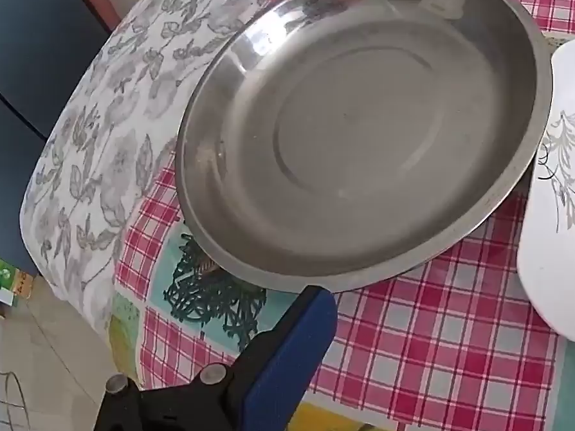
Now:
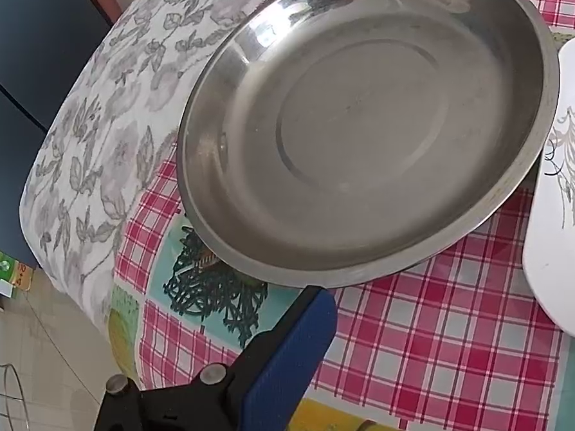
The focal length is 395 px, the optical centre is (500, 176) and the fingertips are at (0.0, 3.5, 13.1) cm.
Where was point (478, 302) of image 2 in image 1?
[474, 306]
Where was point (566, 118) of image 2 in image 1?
[559, 122]
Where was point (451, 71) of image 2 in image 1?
[447, 77]
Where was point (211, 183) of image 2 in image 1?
[209, 191]
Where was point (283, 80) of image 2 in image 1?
[280, 88]
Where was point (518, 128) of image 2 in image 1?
[513, 133]
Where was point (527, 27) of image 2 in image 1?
[520, 33]
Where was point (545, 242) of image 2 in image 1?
[540, 246]
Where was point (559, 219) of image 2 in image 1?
[553, 222]
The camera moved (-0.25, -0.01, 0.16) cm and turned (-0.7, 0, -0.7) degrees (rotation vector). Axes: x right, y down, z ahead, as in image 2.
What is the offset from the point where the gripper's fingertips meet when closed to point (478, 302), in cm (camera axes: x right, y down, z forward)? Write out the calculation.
Match in image 1: (474, 306)
Lens distortion: small
With the camera's turn undone = (474, 306) rotated by (0.7, 0, 0.7) degrees = (473, 300)
Shift in x = 473 - 478 = -5 px, too small to triangulate
Depth ≈ 17.5 cm
Right of the camera ≈ -1.0 cm
Down from the camera ≈ 5.8 cm
Offset = (right, down, depth) - fingertips = (-1.0, 5.8, 17.5) - (0.0, 3.5, 13.1) = (-1.0, 2.3, 4.4) cm
Between the fingers? no
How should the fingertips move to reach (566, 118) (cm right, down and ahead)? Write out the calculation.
Match in image 1: (559, 122)
Lens distortion: small
With the camera's turn undone = (559, 122) rotated by (0.7, 0, 0.7) degrees = (560, 118)
Shift in x = 560 - 566 = -6 px, too small to triangulate
Depth ≈ 19.6 cm
Right of the camera = (x - centre x) * depth / focal length = (566 - 500) * 19.6 / 395 = 3.3 cm
Down from the camera = (y - centre y) * depth / focal length = (118 - 176) * 19.6 / 395 = -2.9 cm
Offset = (right, down, depth) - fingertips = (3.3, -2.9, 19.6) - (0.0, 3.5, 13.1) = (3.3, -6.4, 6.5) cm
Between the fingers? no
